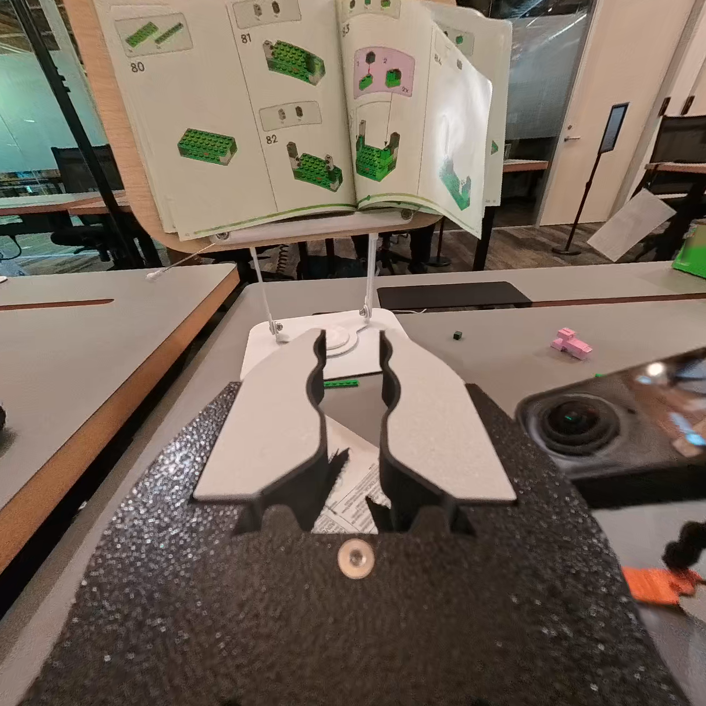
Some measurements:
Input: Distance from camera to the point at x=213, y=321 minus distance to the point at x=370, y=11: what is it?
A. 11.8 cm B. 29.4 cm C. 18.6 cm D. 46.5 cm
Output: B. 29.4 cm
